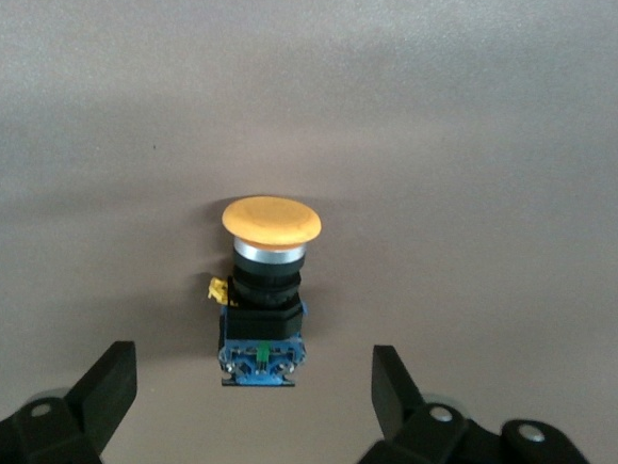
Need the vertical delta between the gripper's pointing axis and the button at (263, 291) in tool coordinates. [mm] Use signs: + is down.
-31
what's the side-to-side gap from the fingers to the button at (263, 291)
[mm] Positive means right.
4
